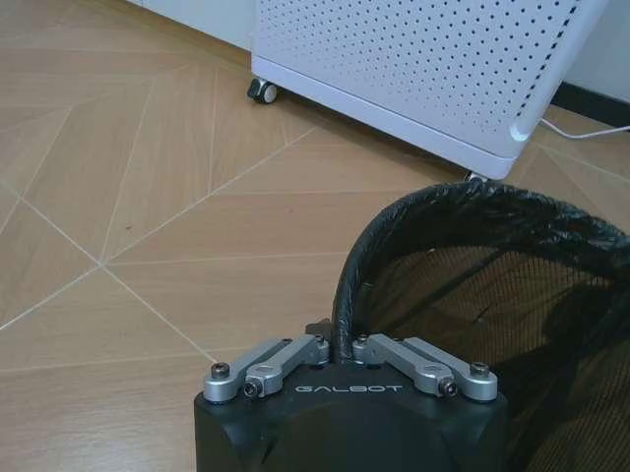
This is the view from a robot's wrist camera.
est. distance the floor at (149, 217) to the spot at pixel (586, 34): 66.3 centimetres
lens-to-floor at (149, 217) distance: 59.6 centimetres
the spot at pixel (586, 34) depth estimate: 50.9 centimetres
farther one between the spot at pixel (402, 126) and the spot at pixel (182, 227): the spot at pixel (402, 126)
the spot at pixel (82, 129) distance from lens: 73.5 centimetres
distance from camera to the spot at pixel (203, 210): 61.8 centimetres
depth to the spot at pixel (582, 105): 96.1 centimetres
the spot at pixel (37, 145) depth: 68.8 centimetres
